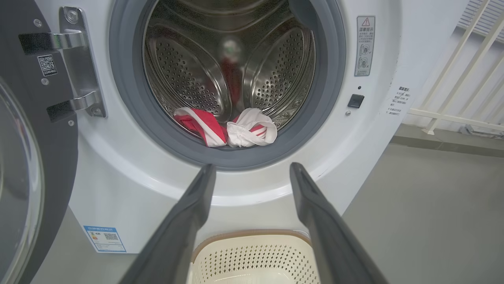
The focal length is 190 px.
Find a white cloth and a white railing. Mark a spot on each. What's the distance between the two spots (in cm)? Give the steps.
White cloth: pixel (244, 138), depth ≈ 40.0 cm
White railing: pixel (438, 115), depth ≈ 114.0 cm
Gap in the image plane ≈ 116.9 cm
Depth gap = 114.0 − 40.0 = 74.0 cm
Distance = √(gap in the image plane² + depth gap²) = √(116.9² + 74.0²) = 138.4 cm
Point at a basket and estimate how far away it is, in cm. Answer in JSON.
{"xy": [247, 256], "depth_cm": 47.6}
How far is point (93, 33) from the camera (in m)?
0.234
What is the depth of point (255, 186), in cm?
40.4
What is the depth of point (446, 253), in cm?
60.9
